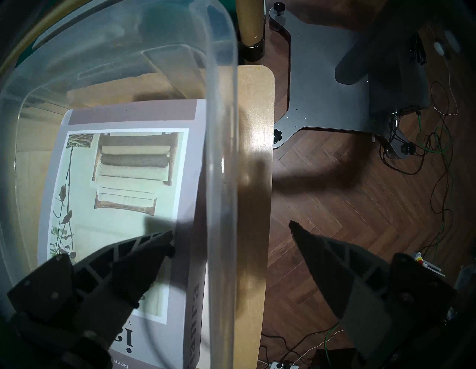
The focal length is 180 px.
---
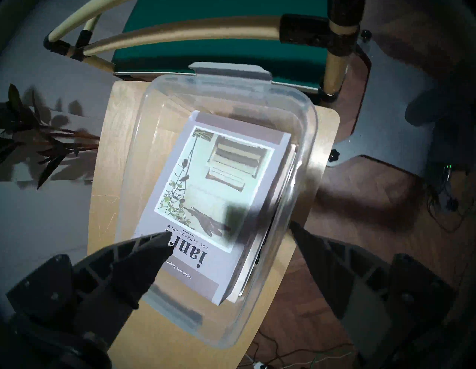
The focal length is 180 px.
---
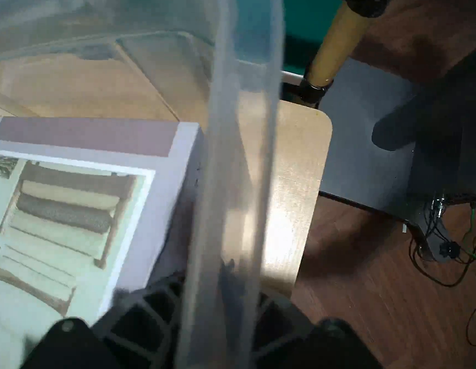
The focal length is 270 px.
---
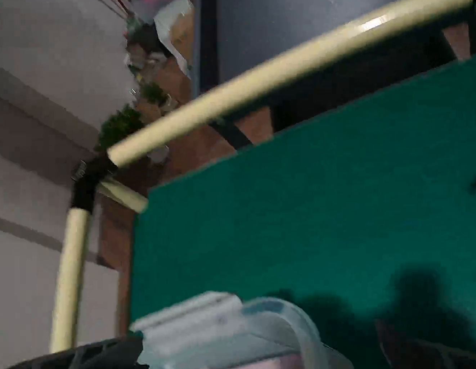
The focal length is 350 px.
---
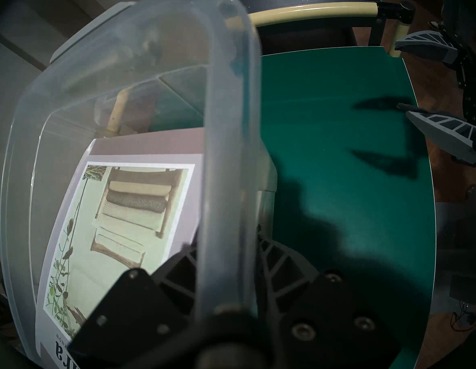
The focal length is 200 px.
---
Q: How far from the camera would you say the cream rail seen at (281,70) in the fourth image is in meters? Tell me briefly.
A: Approximately 0.38 m.
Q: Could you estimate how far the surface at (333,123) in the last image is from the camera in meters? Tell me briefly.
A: 0.34 m from the camera.
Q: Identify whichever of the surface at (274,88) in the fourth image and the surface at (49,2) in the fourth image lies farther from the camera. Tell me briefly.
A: The surface at (49,2) in the fourth image, by depth.
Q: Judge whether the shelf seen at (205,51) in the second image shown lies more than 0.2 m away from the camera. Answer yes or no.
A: yes
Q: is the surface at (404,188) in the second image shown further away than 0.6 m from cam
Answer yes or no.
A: yes
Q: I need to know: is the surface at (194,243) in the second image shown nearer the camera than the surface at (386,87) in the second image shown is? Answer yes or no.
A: yes
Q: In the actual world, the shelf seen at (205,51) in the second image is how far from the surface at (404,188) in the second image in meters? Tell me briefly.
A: Straight line: 1.15 m.
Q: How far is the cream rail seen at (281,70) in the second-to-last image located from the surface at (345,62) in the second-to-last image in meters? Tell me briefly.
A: About 0.07 m.
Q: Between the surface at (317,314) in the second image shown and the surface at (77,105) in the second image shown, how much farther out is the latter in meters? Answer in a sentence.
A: The surface at (77,105) in the second image shown sits 0.28 m further back.
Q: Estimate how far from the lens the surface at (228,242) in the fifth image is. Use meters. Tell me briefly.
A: 0.07 m, roughly.
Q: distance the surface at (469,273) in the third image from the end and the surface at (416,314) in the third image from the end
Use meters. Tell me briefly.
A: ~0.34 m
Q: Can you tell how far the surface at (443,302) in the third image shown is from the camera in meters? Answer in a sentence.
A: The depth is 1.07 m.
